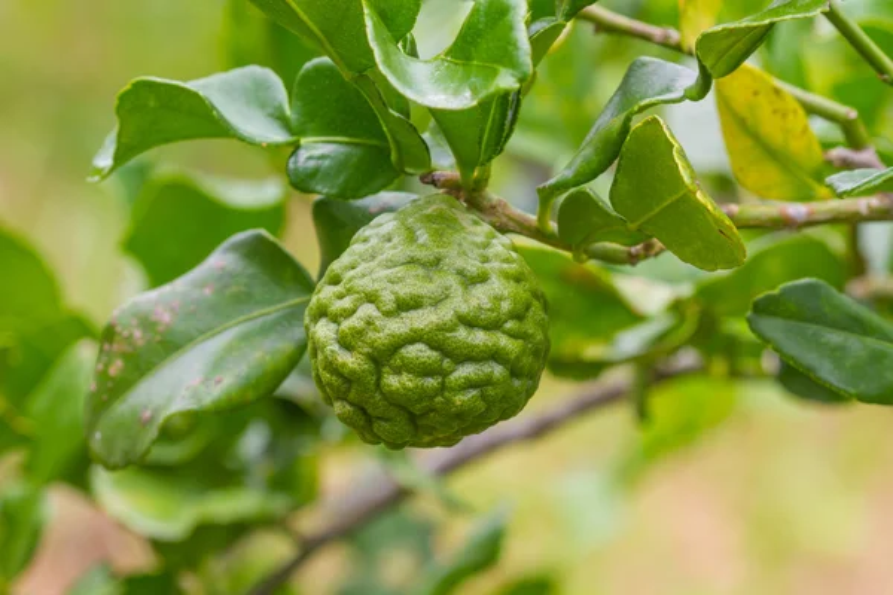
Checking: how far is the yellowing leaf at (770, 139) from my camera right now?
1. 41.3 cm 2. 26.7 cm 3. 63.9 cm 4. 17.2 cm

1

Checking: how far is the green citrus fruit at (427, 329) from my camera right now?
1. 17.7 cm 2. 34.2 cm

2

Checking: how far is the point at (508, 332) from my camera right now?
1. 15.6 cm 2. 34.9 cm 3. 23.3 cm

2

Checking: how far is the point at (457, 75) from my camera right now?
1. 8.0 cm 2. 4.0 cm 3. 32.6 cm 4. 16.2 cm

3

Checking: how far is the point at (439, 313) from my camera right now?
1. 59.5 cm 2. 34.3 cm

2

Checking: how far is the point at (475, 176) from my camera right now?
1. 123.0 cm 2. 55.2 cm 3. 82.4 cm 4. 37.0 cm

4

